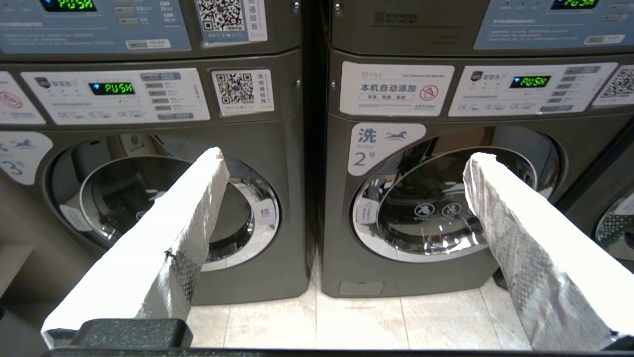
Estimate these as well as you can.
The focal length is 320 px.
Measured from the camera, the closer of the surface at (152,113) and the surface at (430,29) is the surface at (430,29).
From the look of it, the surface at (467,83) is 57.1 centimetres from the camera.
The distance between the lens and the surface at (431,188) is 80.9 centimetres.
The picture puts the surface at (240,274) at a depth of 105.1 centimetres.
